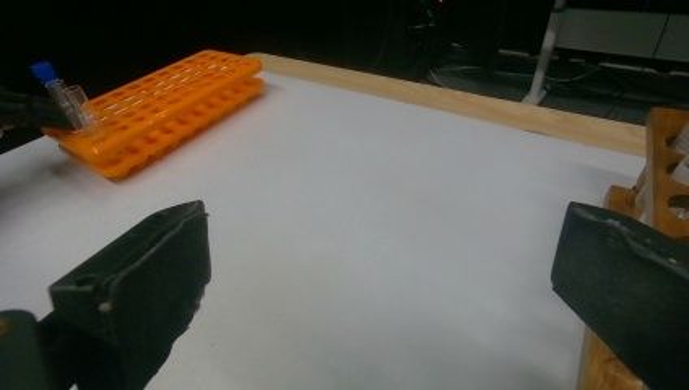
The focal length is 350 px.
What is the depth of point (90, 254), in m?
0.30
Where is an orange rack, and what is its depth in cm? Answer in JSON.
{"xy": [158, 109], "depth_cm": 40.1}
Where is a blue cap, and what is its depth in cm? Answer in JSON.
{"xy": [44, 72], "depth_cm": 33.4}
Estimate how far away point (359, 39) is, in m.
1.55
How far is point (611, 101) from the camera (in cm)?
154.3
